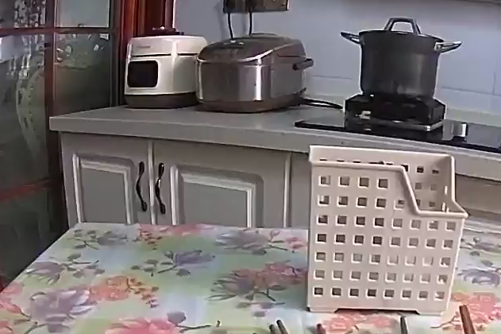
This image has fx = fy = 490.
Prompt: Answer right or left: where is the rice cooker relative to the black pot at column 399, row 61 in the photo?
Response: left

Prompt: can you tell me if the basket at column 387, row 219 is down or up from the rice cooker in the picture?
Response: down

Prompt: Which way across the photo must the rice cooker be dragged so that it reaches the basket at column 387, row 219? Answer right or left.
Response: right

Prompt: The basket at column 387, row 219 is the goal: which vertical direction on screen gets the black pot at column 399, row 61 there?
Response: down

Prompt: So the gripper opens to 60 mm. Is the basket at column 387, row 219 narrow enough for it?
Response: no

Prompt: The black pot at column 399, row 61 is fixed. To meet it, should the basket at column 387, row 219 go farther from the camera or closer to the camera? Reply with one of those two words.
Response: farther

